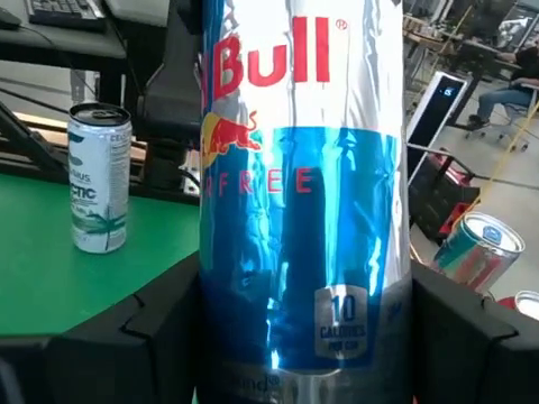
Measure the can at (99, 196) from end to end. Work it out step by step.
True span ≈ 15.9 cm
Edges: (99, 103), (99, 253)
Span in pixels = 253 - 103 = 150 px
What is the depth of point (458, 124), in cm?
469.3
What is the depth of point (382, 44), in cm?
7.9
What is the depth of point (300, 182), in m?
0.074
